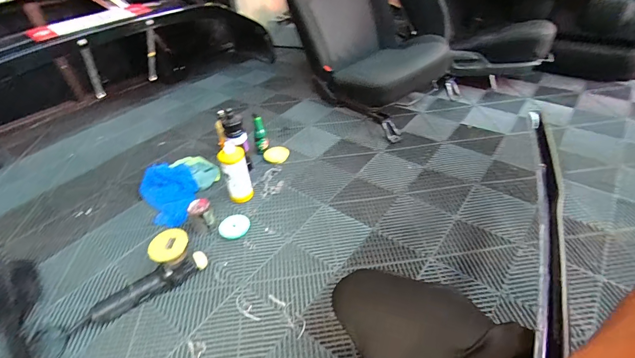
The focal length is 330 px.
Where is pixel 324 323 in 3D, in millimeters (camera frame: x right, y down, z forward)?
(17, 372, 846)

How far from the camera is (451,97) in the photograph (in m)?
1.536

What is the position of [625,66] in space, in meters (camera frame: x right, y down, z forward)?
(1.538, -0.562, 1.639)

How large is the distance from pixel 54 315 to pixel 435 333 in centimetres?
98.4

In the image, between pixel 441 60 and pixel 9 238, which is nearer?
pixel 9 238

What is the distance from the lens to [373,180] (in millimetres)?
1246

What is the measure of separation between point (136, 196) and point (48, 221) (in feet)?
0.996

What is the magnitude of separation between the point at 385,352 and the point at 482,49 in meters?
1.469

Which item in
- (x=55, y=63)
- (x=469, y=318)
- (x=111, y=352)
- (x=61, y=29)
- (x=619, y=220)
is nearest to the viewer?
(x=469, y=318)

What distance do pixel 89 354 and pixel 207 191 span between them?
0.577 metres

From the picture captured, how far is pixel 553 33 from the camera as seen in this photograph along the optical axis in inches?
57.31

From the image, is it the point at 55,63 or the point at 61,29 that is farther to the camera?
the point at 55,63

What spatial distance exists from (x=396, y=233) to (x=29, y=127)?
178.7 cm

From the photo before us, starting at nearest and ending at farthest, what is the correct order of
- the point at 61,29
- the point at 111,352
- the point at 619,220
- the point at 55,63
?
the point at 111,352, the point at 619,220, the point at 61,29, the point at 55,63

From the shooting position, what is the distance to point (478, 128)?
4.696 ft

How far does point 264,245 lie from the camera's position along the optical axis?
1.049 m

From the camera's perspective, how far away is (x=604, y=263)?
91.6 cm

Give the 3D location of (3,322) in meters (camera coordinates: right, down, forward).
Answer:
(-0.836, 0.380, 0.873)

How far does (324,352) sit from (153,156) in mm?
1095

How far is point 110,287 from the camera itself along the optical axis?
3.145ft

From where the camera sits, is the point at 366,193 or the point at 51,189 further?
the point at 51,189

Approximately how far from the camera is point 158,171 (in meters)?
1.243

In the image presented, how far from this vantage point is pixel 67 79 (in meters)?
1.722
